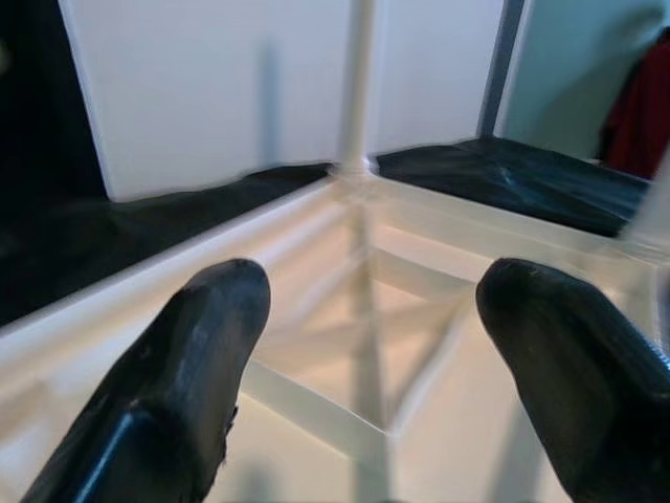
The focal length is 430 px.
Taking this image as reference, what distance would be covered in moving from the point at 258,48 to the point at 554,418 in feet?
1.862

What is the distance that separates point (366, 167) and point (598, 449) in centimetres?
41.3

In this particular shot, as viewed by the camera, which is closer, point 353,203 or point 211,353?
point 211,353

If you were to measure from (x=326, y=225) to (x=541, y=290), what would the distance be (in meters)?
0.308

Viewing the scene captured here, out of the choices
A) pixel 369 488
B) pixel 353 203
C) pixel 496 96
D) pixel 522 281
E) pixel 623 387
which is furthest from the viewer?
pixel 496 96

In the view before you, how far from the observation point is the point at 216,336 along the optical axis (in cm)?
7.0

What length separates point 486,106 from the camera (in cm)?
89.6

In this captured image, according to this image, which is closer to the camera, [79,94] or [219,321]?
[219,321]

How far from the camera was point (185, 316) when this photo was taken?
0.068 meters

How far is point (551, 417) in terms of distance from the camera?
7.6cm

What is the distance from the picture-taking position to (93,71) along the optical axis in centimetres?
44.2

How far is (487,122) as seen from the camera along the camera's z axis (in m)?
0.904

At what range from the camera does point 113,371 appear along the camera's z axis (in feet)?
0.202

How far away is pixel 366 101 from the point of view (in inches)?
17.07

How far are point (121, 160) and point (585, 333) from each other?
520 millimetres

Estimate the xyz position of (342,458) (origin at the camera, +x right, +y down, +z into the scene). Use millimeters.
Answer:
(0, 92, 186)

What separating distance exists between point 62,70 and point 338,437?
0.453 metres

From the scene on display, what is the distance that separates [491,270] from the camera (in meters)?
0.100

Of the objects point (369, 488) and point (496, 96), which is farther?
point (496, 96)

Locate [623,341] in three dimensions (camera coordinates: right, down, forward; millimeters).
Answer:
(41, 14, 63)

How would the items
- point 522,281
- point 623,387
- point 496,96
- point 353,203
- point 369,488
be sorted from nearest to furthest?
point 623,387, point 522,281, point 369,488, point 353,203, point 496,96

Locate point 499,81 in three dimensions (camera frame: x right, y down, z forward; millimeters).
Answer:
(326, -349, 893)

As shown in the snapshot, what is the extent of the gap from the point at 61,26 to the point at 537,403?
52.0cm
